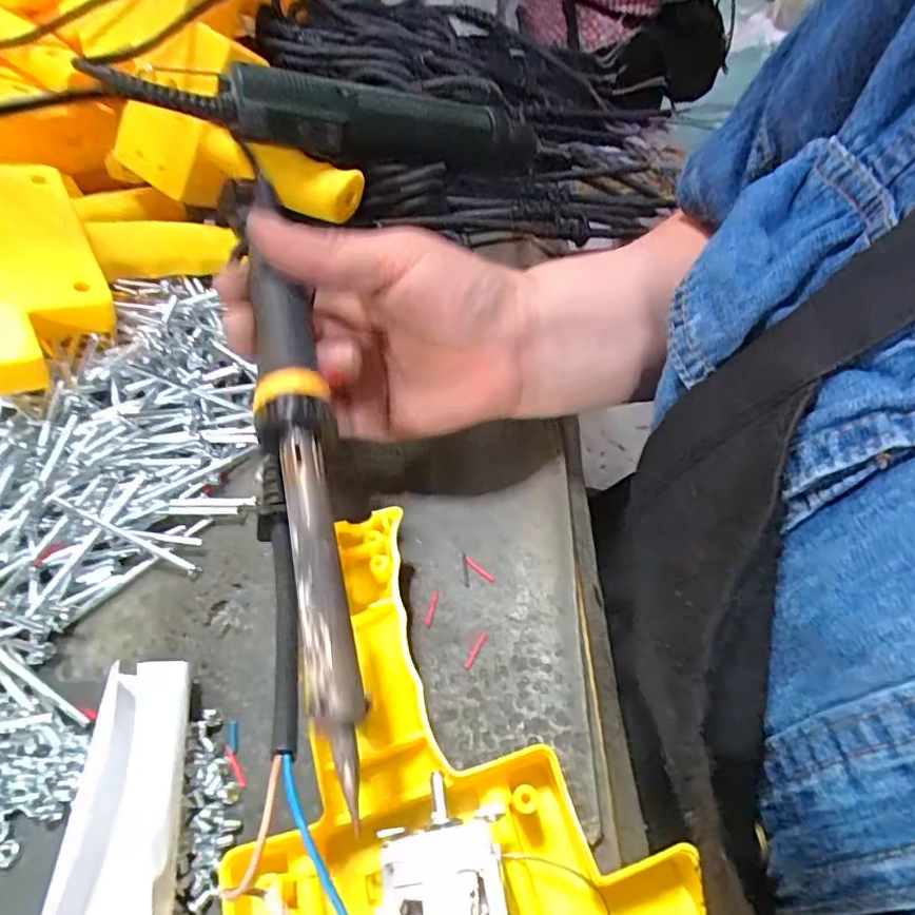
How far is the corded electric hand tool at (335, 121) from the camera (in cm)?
37.2
